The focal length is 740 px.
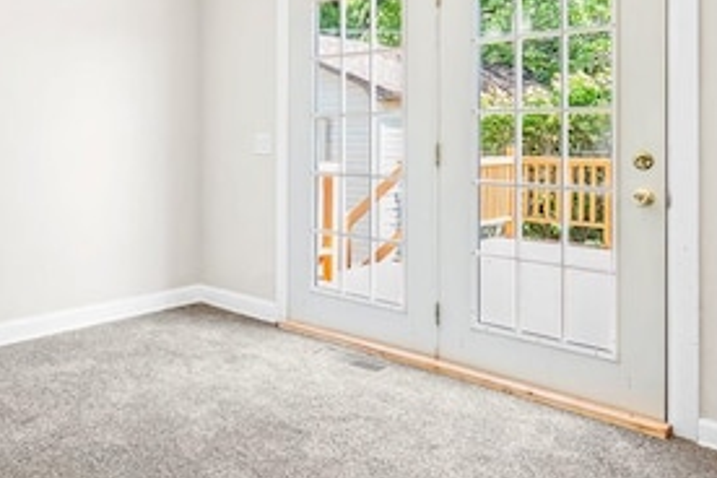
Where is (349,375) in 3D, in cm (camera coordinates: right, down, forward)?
(-8, 65, 385)

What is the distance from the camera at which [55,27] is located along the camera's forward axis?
397 centimetres

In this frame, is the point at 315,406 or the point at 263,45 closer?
the point at 315,406

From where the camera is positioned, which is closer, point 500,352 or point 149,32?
point 500,352

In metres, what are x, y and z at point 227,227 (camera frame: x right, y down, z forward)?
(-0.90, -0.08, 4.96)

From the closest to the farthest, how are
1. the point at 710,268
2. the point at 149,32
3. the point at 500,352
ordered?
the point at 710,268, the point at 500,352, the point at 149,32

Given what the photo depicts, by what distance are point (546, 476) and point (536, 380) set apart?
0.86 meters

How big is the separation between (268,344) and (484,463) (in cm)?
164

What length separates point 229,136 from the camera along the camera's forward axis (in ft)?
16.0

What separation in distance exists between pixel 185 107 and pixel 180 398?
2.24 m

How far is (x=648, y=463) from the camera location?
3095mm

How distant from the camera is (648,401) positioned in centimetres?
344

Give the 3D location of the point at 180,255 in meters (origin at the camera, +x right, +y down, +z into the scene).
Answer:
(-1.23, 0.11, 4.98)

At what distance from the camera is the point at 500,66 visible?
12.0ft

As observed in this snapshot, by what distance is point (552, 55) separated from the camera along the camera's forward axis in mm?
3516

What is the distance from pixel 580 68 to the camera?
3.45m

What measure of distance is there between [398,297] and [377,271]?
19 cm

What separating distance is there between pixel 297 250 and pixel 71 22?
77.3 inches

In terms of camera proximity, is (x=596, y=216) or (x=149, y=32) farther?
(x=149, y=32)

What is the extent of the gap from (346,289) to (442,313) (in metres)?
0.65

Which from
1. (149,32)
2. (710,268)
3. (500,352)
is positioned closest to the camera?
(710,268)

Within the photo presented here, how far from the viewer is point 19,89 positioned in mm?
3845

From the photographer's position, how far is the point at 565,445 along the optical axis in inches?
126
